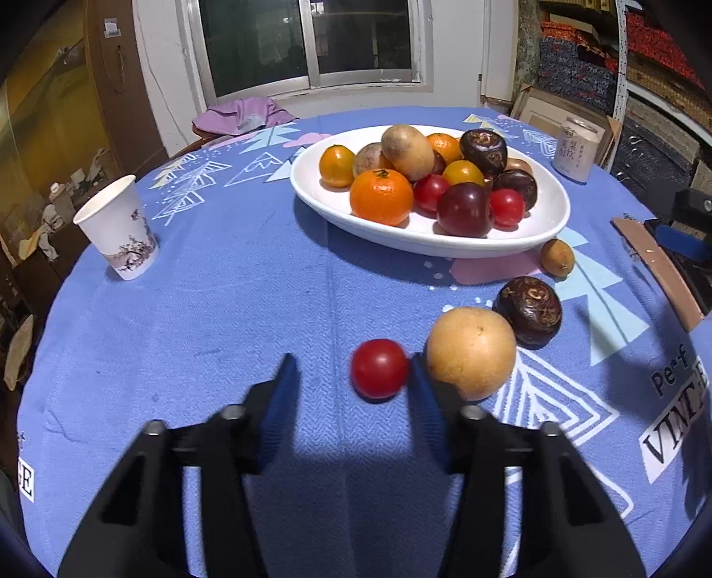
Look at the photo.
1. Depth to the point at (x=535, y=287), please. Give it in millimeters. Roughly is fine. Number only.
132
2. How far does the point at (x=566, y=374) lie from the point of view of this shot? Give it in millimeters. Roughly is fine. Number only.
117
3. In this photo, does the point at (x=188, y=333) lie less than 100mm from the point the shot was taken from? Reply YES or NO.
NO
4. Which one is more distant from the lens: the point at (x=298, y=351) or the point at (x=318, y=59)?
point at (x=318, y=59)
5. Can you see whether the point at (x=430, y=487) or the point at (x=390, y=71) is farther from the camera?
point at (x=390, y=71)
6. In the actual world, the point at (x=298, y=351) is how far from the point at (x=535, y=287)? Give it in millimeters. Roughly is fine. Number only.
138
